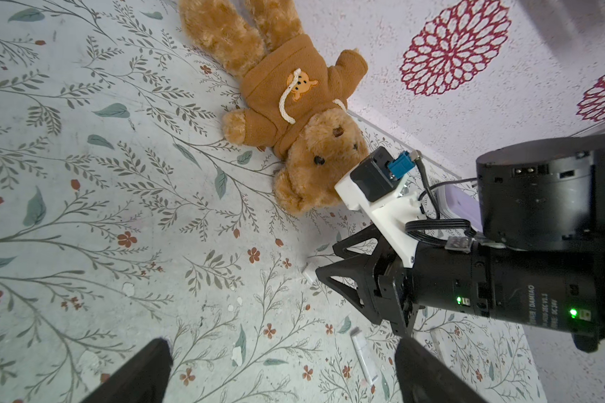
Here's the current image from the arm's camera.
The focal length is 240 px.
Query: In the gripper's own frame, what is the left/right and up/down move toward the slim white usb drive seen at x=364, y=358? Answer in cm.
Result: right by 9 cm, then down by 20 cm
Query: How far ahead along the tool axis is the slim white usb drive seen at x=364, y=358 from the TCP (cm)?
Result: roughly 13 cm
